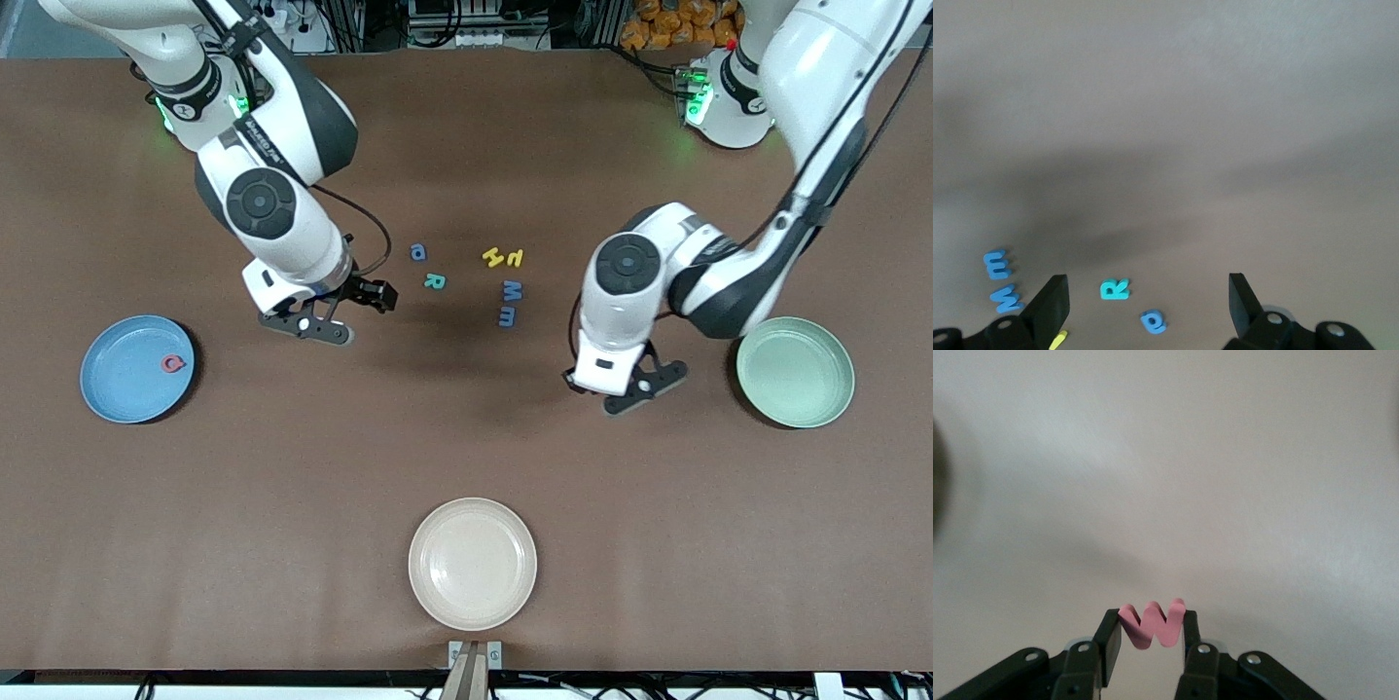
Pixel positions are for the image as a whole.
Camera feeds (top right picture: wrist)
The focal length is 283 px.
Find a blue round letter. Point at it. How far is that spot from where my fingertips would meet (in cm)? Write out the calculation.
Where the fingertips would meet: pixel (1148, 278), depth ≈ 16.4 cm
Blue round letter: pixel (1153, 320), depth ≈ 36.3 cm
Forward = object depth − fingertip depth = 36.3 − 16.4 = 19.9 cm
Right of the fingertips ≈ -0.8 cm
Down from the fingertips ≈ 12.7 cm
Distance = √(forward² + right² + down²) = √(19.9² + (-0.8)² + 12.7²) = 23.6 cm
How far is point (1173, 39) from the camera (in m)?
0.28
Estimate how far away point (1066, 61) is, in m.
0.28
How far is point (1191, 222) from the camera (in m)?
0.33
